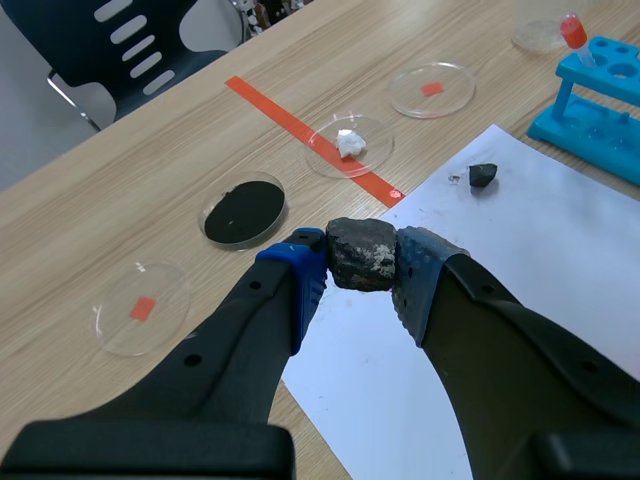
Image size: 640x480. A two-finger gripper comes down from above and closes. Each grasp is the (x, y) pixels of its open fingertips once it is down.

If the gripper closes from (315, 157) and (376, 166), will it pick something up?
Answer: No

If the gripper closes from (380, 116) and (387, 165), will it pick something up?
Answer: No

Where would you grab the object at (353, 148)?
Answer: [[328, 150], [375, 140]]

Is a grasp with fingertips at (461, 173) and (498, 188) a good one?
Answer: Yes

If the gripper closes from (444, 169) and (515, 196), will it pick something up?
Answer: Yes

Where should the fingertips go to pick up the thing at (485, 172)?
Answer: [[439, 183], [526, 178]]

